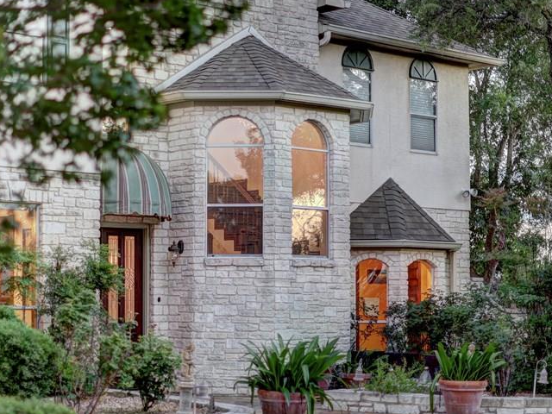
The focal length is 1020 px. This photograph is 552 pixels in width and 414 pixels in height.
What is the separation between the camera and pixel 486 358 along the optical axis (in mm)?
14499

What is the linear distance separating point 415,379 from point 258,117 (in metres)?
5.10

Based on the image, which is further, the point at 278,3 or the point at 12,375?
the point at 278,3

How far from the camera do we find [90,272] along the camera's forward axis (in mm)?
15025

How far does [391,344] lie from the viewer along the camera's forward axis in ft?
62.5

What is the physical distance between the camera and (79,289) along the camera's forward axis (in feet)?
47.0

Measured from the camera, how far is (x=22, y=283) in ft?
48.0

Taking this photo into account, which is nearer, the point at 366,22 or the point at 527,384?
the point at 527,384

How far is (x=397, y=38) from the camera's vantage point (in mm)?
21410

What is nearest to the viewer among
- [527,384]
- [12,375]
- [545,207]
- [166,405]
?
[12,375]

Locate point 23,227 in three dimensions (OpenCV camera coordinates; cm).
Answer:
(-389, 31, 1552)

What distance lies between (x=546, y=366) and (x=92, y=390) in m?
7.44

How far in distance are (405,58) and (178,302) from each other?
805 centimetres

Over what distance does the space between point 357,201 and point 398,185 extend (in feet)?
3.71

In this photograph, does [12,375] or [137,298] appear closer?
[12,375]

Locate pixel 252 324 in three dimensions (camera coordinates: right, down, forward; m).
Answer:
(-0.40, 1.97, 17.01)

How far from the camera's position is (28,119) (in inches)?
190

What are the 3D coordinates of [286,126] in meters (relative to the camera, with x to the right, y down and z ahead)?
(0.18, -1.38, 17.55)

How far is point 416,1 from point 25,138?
58.6 feet

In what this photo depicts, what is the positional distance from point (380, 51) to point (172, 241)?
22.6ft

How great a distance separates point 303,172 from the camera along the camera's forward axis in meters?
18.0

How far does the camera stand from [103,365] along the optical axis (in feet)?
37.0

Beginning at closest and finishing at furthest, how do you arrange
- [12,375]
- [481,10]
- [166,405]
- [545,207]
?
[12,375] < [166,405] < [481,10] < [545,207]
